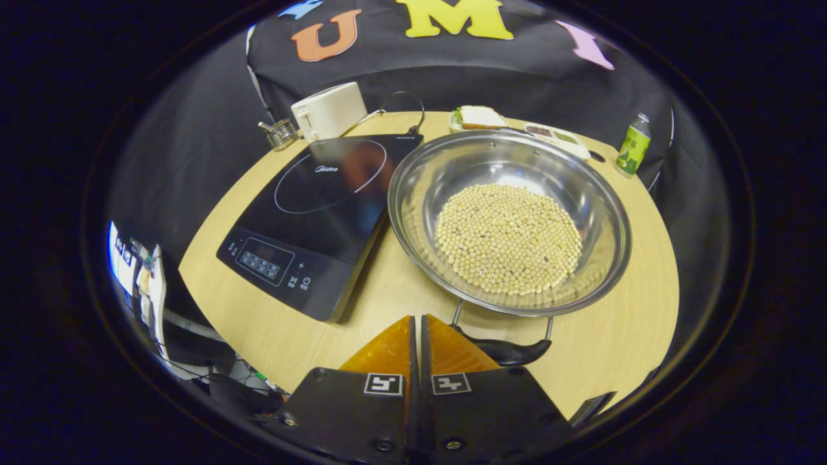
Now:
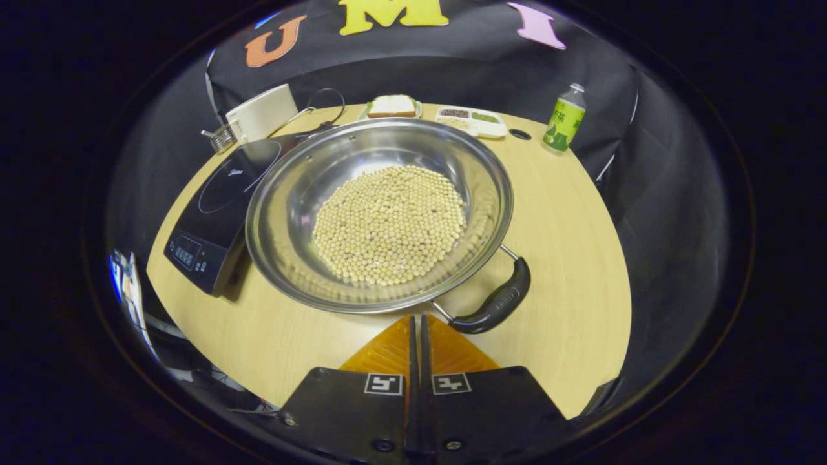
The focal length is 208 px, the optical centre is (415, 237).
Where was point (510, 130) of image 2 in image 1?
[589, 152]
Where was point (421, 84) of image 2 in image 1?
[495, 96]
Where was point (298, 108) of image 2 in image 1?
[368, 109]
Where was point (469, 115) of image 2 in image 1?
[552, 134]
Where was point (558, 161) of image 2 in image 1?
[628, 183]
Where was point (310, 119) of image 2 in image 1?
[385, 121]
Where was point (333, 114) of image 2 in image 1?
[414, 119]
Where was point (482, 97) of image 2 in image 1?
[550, 113]
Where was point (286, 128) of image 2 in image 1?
[360, 129]
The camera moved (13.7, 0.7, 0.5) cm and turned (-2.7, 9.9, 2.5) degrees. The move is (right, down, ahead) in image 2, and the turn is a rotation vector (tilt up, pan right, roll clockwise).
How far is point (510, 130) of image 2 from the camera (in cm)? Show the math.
Same point in image 1: (589, 152)
Lens distortion: too large to triangulate
Estimated depth ≈ 40.8 cm
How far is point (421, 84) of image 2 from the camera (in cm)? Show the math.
Same point in image 1: (495, 96)
Lens distortion: too large to triangulate
Estimated depth ≈ 52.4 cm
